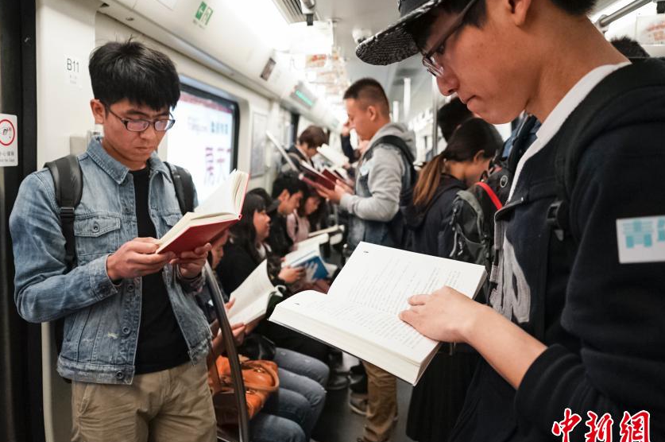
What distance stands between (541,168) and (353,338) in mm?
467

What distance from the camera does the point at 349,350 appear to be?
0.86m

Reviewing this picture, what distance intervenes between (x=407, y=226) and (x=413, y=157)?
50 centimetres

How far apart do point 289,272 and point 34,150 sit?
1.56 metres

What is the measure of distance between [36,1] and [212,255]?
1467 millimetres

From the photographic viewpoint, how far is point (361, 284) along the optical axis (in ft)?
3.59

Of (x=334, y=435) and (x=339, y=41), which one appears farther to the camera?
(x=339, y=41)

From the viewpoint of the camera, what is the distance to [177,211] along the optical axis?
1.60 m

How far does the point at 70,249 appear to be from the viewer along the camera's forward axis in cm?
133

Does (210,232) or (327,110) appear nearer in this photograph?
(210,232)

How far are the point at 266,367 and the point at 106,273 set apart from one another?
125 centimetres

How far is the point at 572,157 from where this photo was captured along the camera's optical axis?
0.63m

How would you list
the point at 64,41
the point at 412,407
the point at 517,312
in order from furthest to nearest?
the point at 412,407, the point at 64,41, the point at 517,312

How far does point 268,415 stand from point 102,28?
6.70 feet

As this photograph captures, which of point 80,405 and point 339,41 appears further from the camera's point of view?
point 339,41

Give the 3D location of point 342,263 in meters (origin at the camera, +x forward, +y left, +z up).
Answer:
(4.83, -0.11, -0.47)

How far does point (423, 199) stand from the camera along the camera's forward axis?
8.48 feet

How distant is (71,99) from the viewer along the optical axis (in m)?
1.70

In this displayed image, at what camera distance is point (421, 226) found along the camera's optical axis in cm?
265

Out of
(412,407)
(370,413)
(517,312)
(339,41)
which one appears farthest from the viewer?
(339,41)

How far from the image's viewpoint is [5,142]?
1466mm

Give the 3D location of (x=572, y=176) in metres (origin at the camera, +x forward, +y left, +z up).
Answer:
(0.63, -0.34, 0.06)

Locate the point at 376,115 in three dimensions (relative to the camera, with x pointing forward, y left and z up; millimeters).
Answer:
(3100, -311, 740)
